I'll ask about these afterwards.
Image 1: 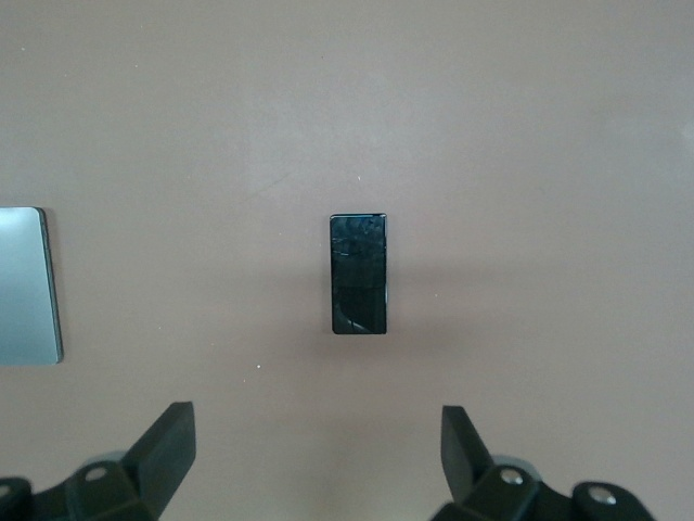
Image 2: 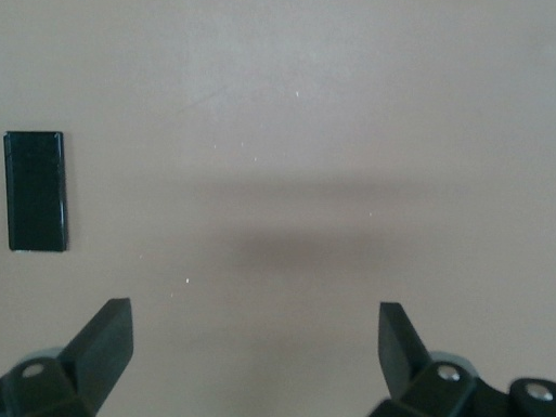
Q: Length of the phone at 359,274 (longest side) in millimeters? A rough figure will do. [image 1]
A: ~157 millimetres
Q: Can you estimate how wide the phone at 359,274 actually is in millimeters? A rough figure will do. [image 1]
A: ~72 millimetres
